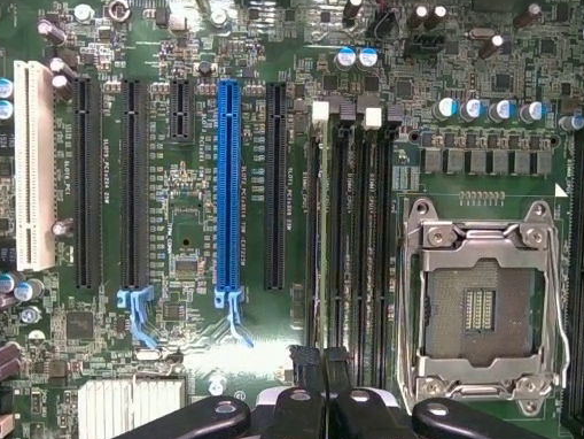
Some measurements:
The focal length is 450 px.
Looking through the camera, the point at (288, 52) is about 20.4cm away.
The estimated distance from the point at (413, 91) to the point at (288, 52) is 6.0cm.
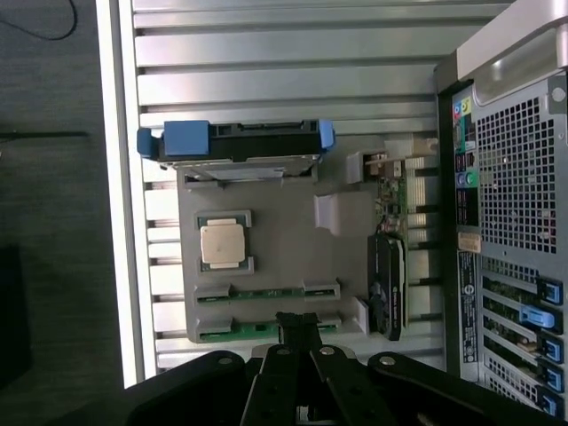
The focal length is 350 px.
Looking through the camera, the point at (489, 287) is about 34.4cm away.
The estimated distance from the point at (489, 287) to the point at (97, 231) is 122.0cm.
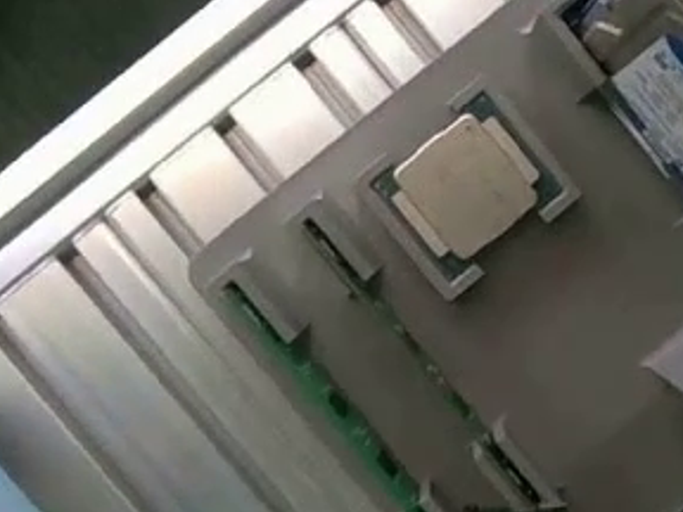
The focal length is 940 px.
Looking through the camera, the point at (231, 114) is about 37.5cm away.
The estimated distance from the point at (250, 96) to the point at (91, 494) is 16.8cm.
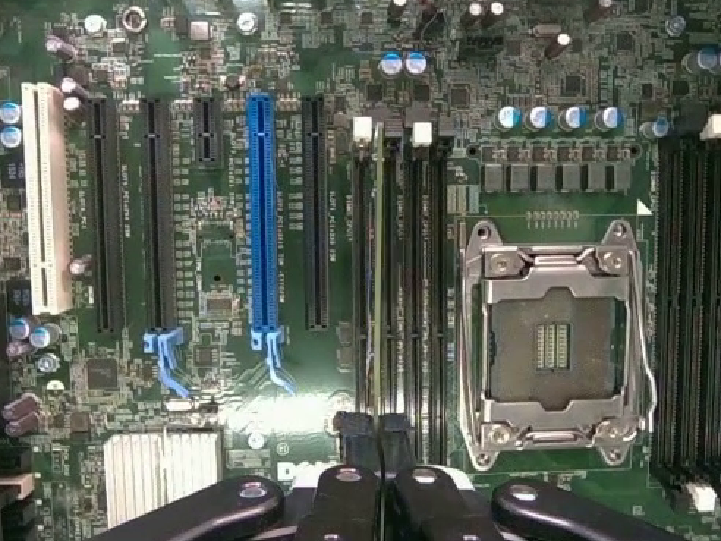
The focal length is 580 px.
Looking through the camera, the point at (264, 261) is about 22.7cm away.
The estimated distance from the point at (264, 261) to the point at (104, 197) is 6.6cm.
